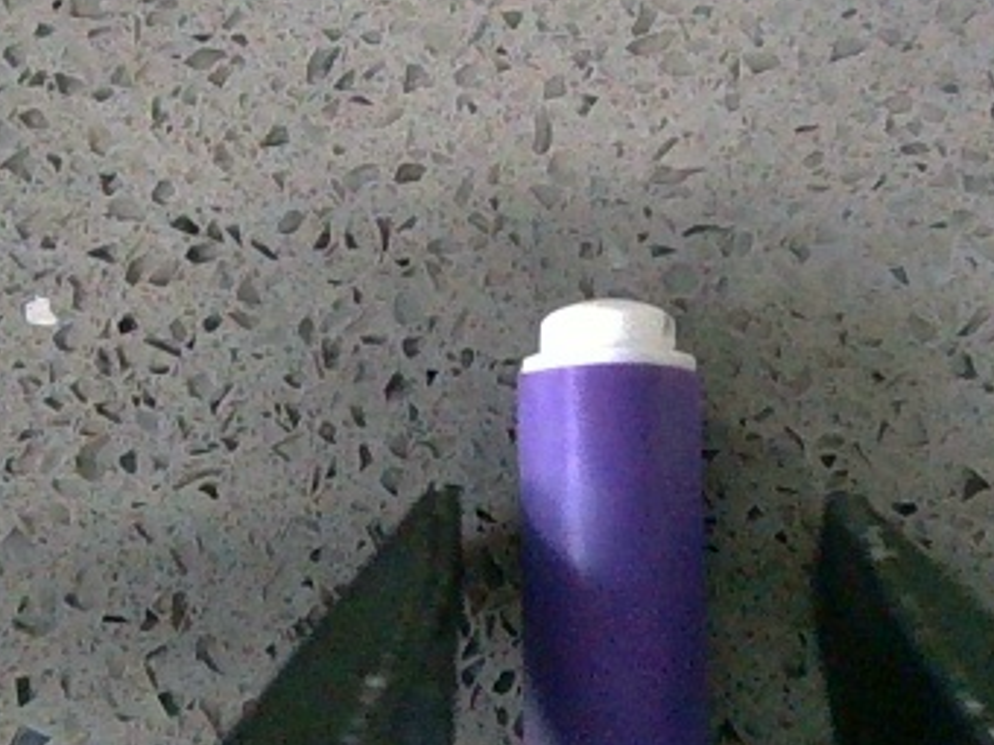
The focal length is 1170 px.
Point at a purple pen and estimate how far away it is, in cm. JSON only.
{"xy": [609, 384], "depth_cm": 9.7}
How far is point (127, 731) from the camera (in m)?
0.106
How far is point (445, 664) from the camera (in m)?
0.090
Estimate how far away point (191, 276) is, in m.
0.115
